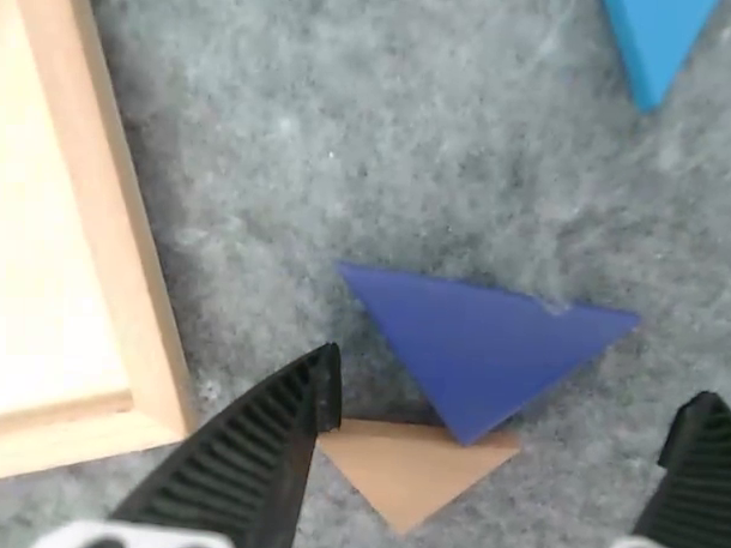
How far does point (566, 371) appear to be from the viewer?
0.115 metres

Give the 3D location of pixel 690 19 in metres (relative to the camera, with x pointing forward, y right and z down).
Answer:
(0.103, 0.063, -0.049)

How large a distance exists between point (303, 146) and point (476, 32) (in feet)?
0.139

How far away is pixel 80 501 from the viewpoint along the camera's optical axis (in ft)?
0.426

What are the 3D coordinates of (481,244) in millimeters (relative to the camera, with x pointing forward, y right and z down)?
(118, 25, -7)

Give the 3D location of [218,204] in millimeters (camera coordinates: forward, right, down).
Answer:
(118, -32, -15)

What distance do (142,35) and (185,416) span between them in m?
0.079

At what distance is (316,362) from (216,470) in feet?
0.103

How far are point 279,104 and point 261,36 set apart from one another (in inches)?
0.53

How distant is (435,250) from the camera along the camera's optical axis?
0.390ft

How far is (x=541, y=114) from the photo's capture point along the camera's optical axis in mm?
114

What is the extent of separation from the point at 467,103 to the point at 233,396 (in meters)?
0.083

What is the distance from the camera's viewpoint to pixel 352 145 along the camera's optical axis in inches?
4.53

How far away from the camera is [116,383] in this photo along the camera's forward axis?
0.123 metres

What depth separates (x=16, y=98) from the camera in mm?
113

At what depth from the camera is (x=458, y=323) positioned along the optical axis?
113 mm

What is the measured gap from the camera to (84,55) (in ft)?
0.349
